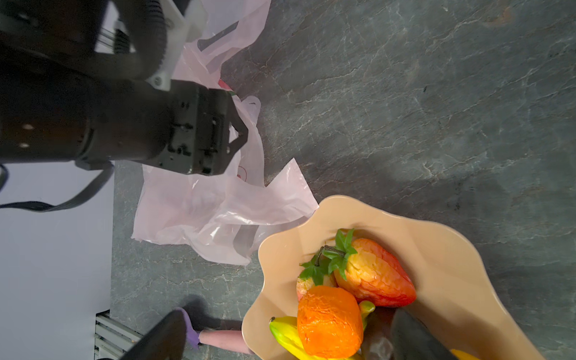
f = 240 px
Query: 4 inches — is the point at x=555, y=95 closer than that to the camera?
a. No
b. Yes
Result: a. No
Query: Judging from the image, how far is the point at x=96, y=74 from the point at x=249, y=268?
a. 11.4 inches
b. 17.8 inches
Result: a. 11.4 inches
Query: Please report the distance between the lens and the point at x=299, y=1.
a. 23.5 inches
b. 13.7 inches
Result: b. 13.7 inches
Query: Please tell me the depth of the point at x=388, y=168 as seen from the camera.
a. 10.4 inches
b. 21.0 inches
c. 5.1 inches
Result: a. 10.4 inches
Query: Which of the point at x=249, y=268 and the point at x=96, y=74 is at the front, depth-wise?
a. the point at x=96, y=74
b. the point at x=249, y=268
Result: a. the point at x=96, y=74
